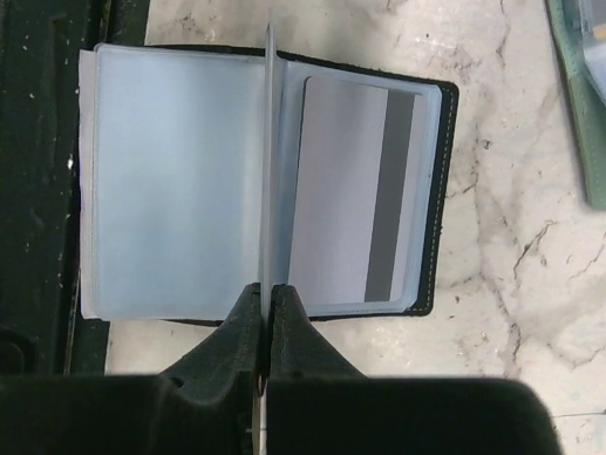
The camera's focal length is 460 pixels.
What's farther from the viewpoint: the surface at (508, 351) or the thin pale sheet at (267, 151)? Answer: surface at (508, 351)
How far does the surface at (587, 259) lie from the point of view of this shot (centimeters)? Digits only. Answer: 20.8
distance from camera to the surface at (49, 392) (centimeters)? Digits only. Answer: 3.3
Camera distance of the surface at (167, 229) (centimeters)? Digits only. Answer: 16.3
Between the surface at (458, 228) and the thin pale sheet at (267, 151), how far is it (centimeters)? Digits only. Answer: 10.0
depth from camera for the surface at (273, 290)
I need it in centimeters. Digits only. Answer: 14.2
